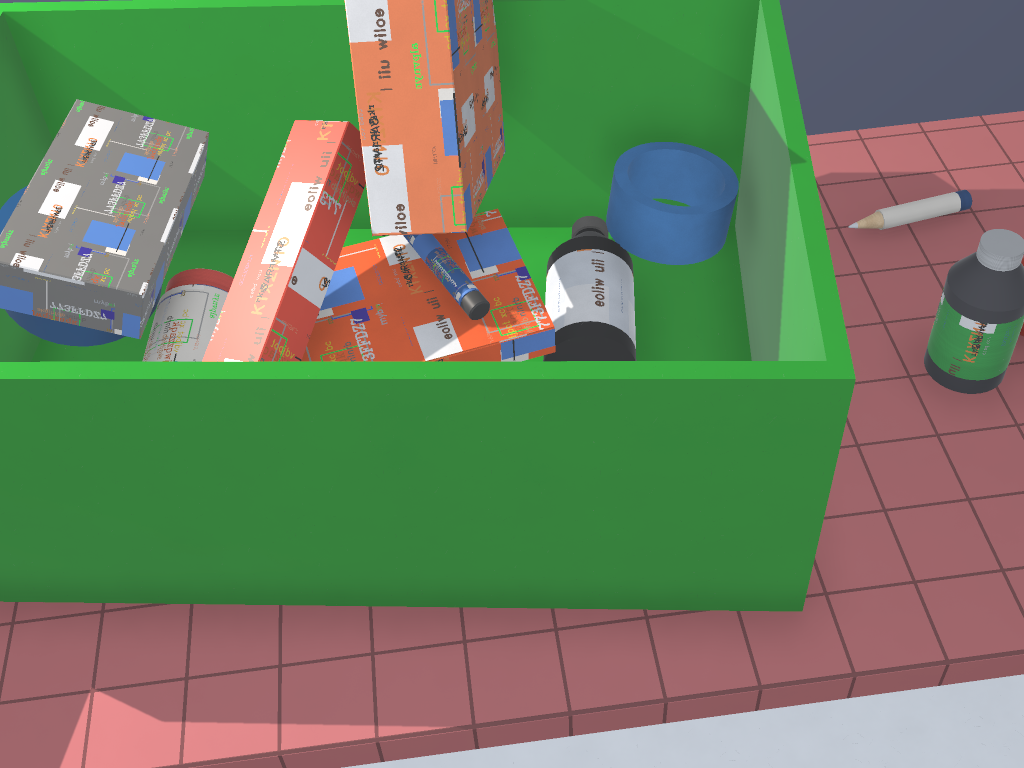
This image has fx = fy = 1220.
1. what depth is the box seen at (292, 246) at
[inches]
29.2 in
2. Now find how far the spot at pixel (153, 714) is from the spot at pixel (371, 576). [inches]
6.3 in
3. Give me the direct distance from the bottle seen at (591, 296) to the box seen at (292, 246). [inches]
9.9 in
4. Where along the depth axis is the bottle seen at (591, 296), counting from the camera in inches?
35.5 in
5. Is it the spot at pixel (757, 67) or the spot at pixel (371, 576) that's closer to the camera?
the spot at pixel (371, 576)
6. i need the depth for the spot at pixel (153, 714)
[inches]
30.1 in
